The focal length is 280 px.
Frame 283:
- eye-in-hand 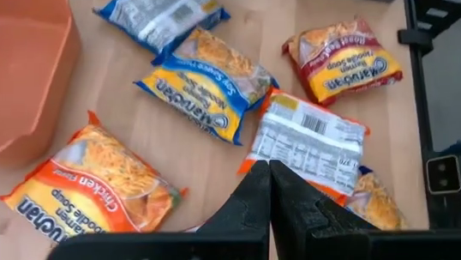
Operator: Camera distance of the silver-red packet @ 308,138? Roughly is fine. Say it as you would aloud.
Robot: Three hundred eleven millimetres
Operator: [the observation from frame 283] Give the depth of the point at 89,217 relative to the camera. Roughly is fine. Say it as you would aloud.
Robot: Two hundred sixty-five millimetres
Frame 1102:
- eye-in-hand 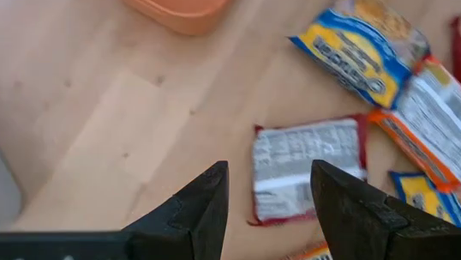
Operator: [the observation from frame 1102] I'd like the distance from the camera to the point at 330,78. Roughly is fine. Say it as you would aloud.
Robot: Three hundred twenty-six millimetres
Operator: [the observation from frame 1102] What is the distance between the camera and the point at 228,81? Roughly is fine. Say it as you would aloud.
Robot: Three hundred twenty millimetres
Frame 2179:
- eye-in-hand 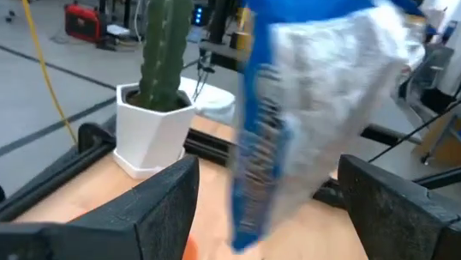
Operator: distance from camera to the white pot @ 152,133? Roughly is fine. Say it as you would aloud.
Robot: Four hundred sixty-three millimetres
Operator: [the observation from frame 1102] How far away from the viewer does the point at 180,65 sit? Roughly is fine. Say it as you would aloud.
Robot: Three hundred nineteen millimetres
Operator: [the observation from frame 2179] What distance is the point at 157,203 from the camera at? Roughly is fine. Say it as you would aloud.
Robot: Seventy millimetres
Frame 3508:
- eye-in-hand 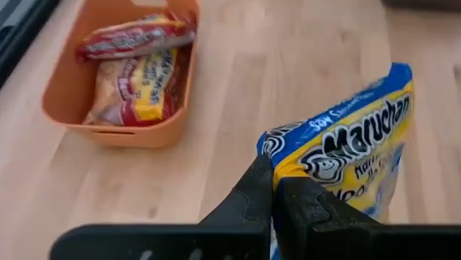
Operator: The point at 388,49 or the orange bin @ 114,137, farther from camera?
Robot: The point at 388,49
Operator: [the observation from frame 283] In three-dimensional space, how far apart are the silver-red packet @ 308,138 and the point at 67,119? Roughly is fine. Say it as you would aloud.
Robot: Two hundred seventy-six millimetres
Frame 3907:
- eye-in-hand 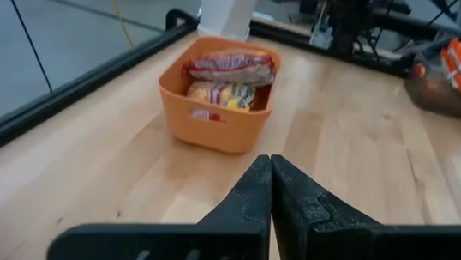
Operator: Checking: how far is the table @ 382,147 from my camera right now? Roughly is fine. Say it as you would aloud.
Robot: Four hundred twenty-four millimetres
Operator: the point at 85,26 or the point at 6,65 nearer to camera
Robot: The point at 6,65
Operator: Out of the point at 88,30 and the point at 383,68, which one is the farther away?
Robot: The point at 88,30
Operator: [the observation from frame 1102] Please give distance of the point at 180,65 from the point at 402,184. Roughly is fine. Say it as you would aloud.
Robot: Two hundred eighty-eight millimetres
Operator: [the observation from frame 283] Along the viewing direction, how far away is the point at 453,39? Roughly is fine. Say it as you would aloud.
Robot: One thousand three hundred twenty-nine millimetres
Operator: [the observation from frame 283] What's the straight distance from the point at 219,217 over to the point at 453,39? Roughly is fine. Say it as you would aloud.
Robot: One thousand seven hundred seventy-three millimetres
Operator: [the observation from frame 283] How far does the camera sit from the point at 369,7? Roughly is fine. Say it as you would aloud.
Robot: Four hundred twenty-five millimetres
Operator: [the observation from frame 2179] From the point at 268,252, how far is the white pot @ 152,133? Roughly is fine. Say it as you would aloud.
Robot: Two hundred sixty-five millimetres
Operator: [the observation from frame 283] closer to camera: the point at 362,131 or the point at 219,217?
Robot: The point at 219,217
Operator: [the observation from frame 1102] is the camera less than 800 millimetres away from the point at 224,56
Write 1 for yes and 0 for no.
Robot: 1
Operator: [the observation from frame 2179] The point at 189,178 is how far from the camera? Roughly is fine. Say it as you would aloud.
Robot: Ninety-two millimetres
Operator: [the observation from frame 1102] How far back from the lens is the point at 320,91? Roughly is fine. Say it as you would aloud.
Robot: Three hundred twenty-four millimetres
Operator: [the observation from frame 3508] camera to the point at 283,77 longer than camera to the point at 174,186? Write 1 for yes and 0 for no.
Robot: 1
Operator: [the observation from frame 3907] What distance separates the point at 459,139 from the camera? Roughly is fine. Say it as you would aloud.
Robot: Four hundred seventy-five millimetres
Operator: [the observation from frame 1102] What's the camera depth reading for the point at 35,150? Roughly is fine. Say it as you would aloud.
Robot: Three hundred five millimetres
